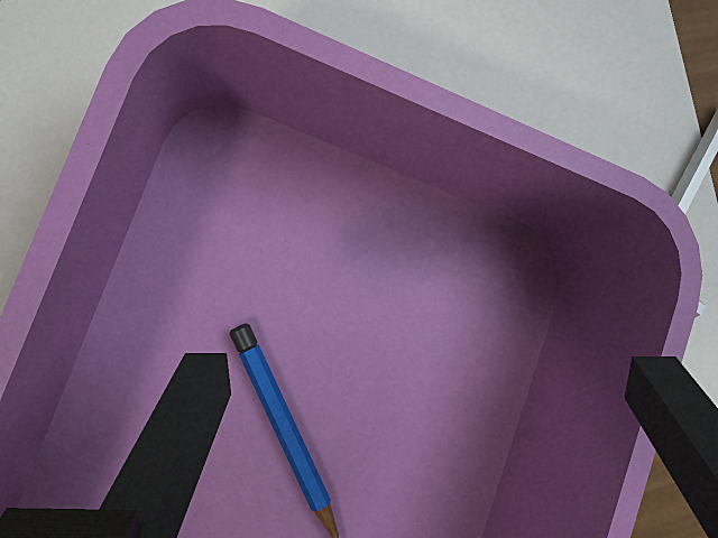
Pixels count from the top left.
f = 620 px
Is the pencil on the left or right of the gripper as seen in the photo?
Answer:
Easy: left.
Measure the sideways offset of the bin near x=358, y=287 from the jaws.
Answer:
Around 1.8cm left.
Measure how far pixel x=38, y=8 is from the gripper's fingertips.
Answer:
I'd put it at 18.8cm.
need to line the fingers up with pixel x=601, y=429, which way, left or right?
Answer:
The answer is right.
